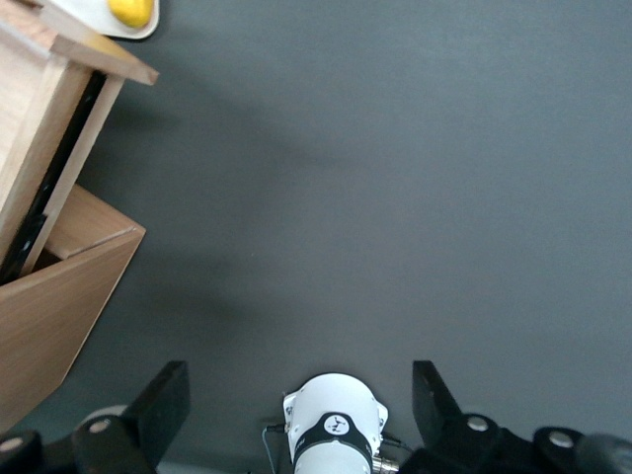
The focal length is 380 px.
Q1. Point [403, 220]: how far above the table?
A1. About 0.0cm

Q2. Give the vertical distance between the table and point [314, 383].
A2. About 2.0cm

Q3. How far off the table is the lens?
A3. About 58.4cm

